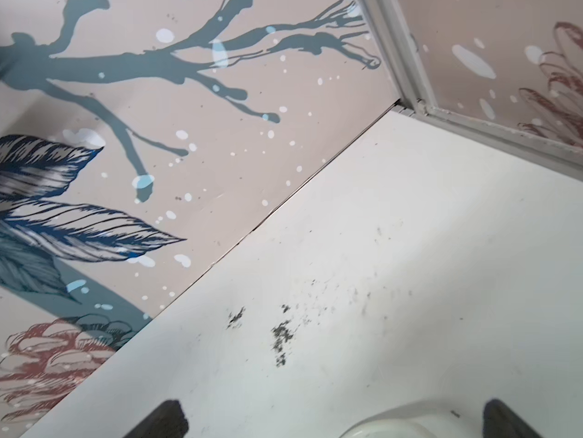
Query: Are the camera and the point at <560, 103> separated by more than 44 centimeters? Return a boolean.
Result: false
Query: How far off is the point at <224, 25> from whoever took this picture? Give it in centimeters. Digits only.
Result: 43.1
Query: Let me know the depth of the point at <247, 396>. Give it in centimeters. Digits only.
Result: 29.8
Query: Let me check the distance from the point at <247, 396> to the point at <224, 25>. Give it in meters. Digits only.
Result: 0.417
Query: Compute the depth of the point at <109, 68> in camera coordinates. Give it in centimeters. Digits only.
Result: 43.0
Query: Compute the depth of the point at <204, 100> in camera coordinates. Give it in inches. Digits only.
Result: 18.3
